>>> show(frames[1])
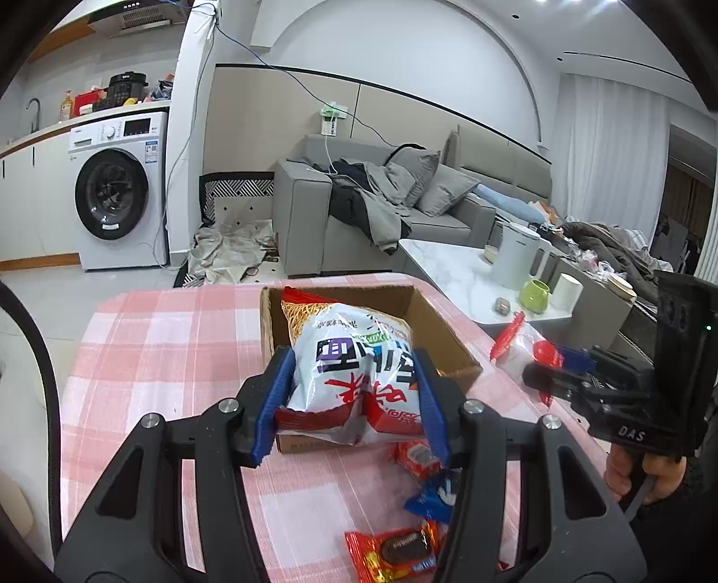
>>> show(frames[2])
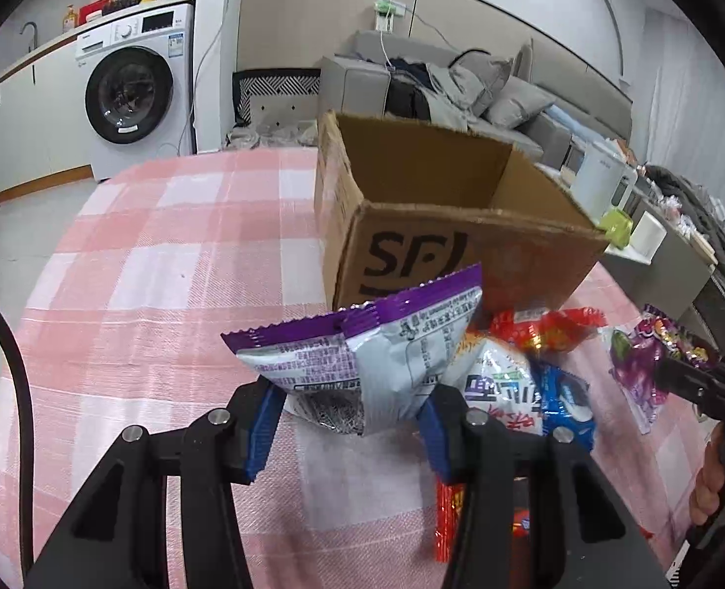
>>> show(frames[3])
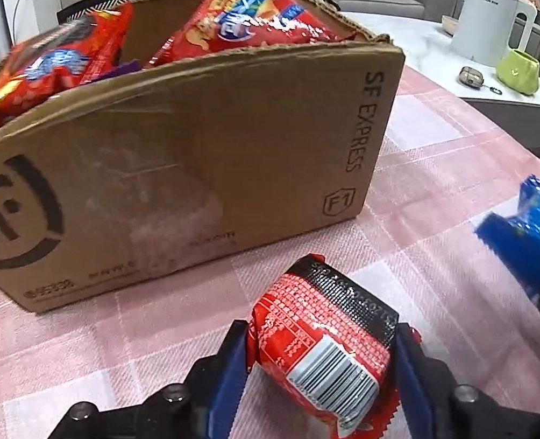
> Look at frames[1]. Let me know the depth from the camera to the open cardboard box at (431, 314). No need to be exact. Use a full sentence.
In camera coordinates, the open cardboard box at (431, 314) has a depth of 41 cm.
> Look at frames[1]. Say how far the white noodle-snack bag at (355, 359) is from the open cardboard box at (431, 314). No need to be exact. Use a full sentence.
The distance separating the white noodle-snack bag at (355, 359) and the open cardboard box at (431, 314) is roughly 33 cm.
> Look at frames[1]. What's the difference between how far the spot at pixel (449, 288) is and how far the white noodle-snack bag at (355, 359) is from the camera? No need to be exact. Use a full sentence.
The depth of the spot at pixel (449, 288) minus the depth of the white noodle-snack bag at (355, 359) comes out to 88 cm.
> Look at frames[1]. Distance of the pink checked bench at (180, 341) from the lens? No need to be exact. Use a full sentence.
The distance from the camera to the pink checked bench at (180, 341) comes out to 43 cm.
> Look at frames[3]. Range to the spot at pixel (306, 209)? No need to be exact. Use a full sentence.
Measured from the camera, the spot at pixel (306, 209) is 17 cm away.
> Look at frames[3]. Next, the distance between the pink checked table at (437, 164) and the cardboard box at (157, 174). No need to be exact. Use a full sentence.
Taking depth into account, the pink checked table at (437, 164) and the cardboard box at (157, 174) are 23 cm apart.
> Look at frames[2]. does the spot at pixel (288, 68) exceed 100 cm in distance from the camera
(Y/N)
Y
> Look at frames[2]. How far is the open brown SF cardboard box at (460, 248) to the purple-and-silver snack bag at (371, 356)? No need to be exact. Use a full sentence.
Going straight from the open brown SF cardboard box at (460, 248) to the purple-and-silver snack bag at (371, 356) covers 12 cm.
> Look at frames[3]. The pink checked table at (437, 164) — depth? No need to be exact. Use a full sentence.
The image puts the pink checked table at (437, 164) at a depth of 26 cm.
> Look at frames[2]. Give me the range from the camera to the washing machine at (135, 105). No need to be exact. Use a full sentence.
The camera is separated from the washing machine at (135, 105) by 104 cm.
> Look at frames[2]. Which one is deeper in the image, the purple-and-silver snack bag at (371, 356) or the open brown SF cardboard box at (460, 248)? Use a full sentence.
Of the open brown SF cardboard box at (460, 248) and the purple-and-silver snack bag at (371, 356), the more distant from the viewpoint is the open brown SF cardboard box.
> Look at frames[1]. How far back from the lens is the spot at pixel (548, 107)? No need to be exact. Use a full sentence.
The camera sees the spot at pixel (548, 107) at a depth of 265 cm.
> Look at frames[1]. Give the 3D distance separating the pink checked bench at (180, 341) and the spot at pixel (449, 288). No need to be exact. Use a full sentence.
The estimated distance from the spot at pixel (449, 288) to the pink checked bench at (180, 341) is 88 cm.
